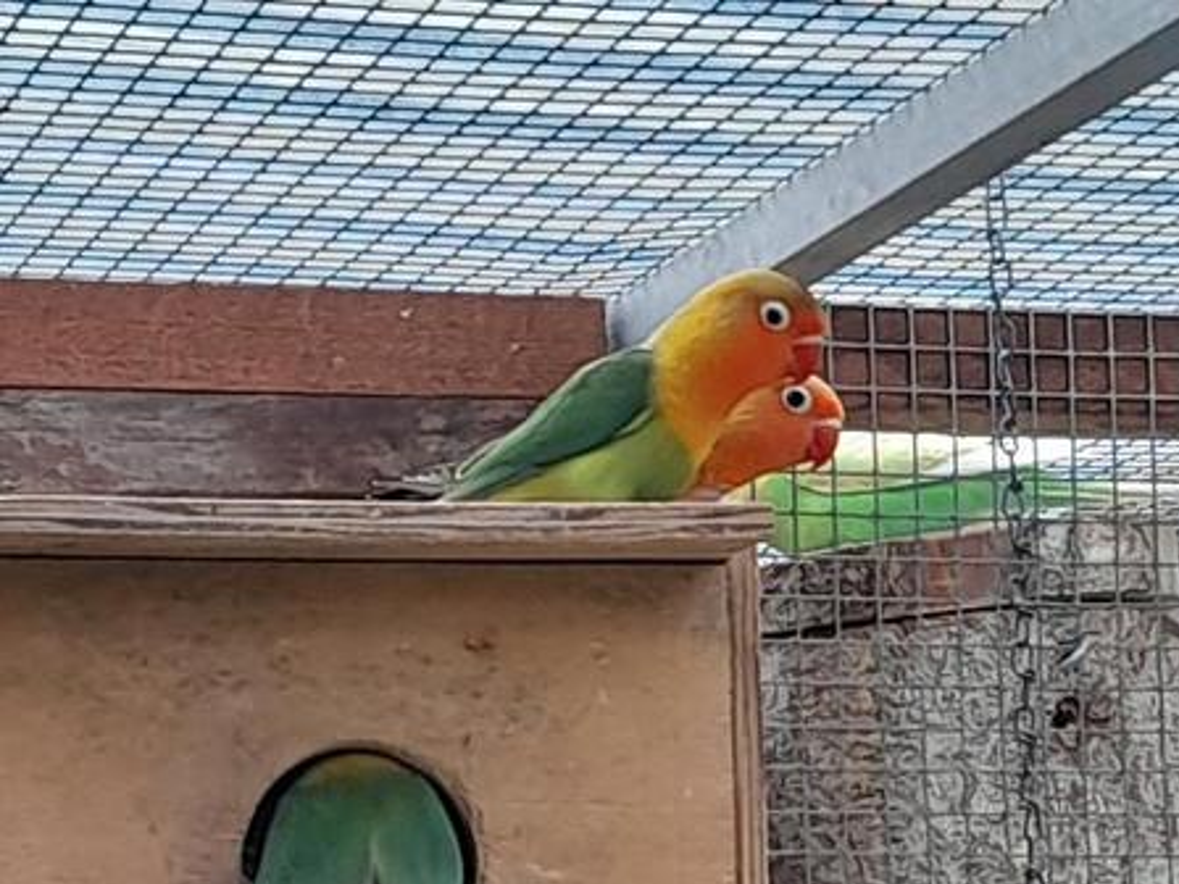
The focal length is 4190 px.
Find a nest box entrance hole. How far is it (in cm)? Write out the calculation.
Position in the image: (406, 764)
Opposite edges: (259, 798), (477, 840)
Apparent size = √((477 − 259)² + (840 − 798)²) = 222 px
Actual size ≈ 6.6 cm
Depth = focal length × actual size / apparent size = 4190 × 6.6 / 222 = 124.6 cm
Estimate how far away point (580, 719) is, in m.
1.243
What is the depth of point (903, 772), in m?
1.647
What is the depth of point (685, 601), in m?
1.249
